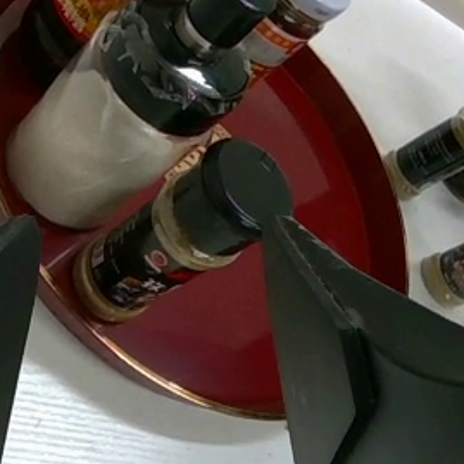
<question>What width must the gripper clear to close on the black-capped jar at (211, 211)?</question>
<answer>3.4 cm</answer>
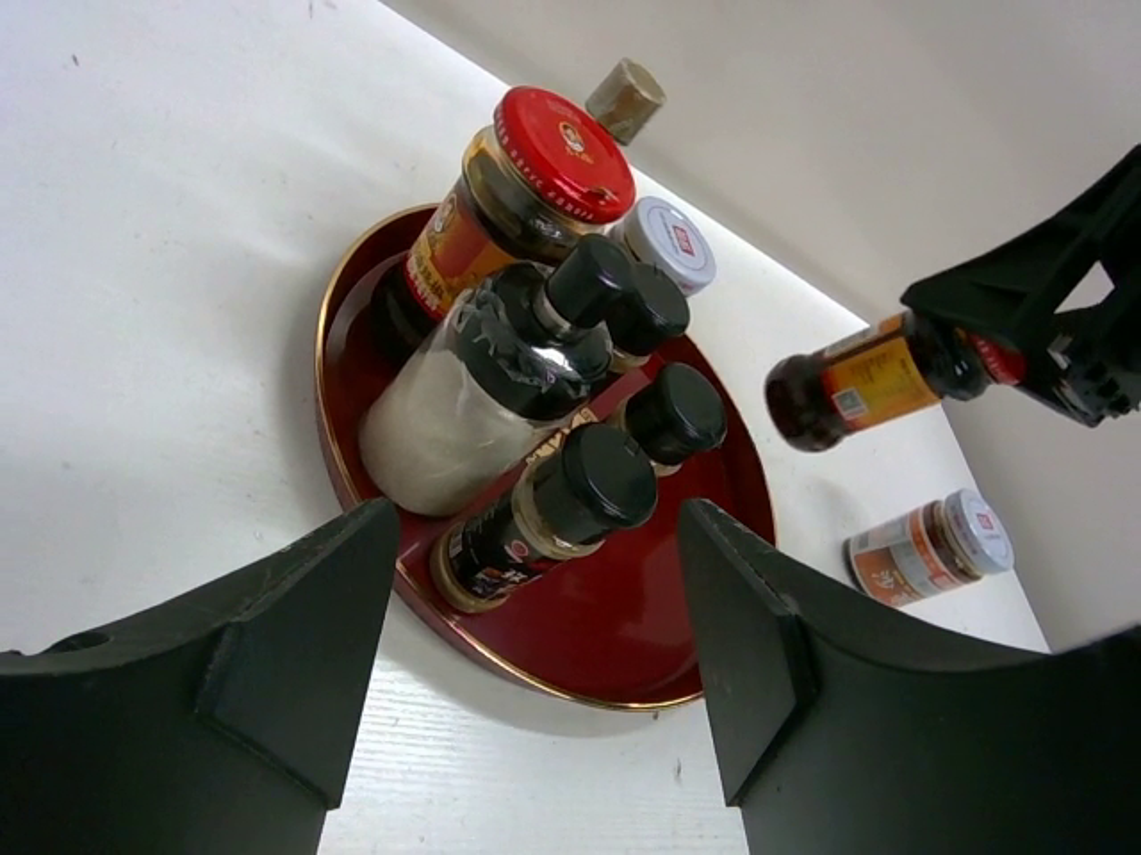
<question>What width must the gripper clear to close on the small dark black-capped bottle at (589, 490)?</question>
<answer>3.4 cm</answer>
